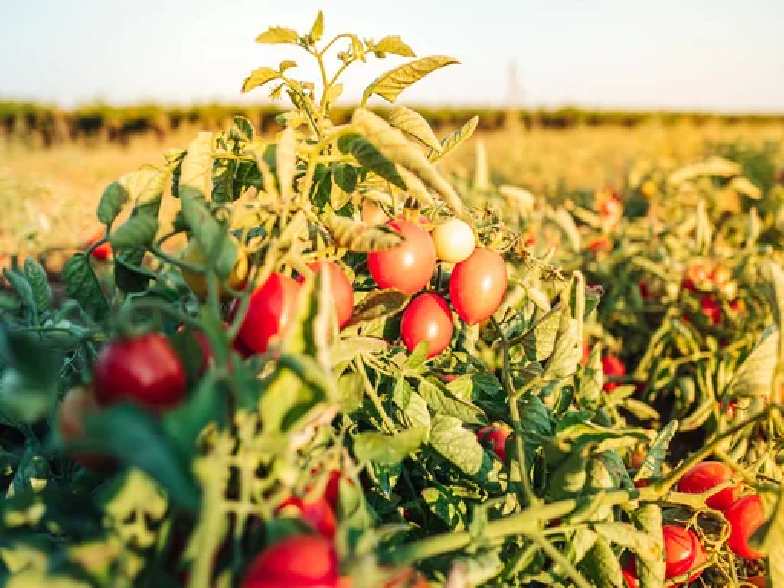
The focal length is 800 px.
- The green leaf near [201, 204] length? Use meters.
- Looks like 0.099 m.
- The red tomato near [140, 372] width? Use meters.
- Roughly 0.051 m.
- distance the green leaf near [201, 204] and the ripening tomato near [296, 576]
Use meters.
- 0.291 m or so.
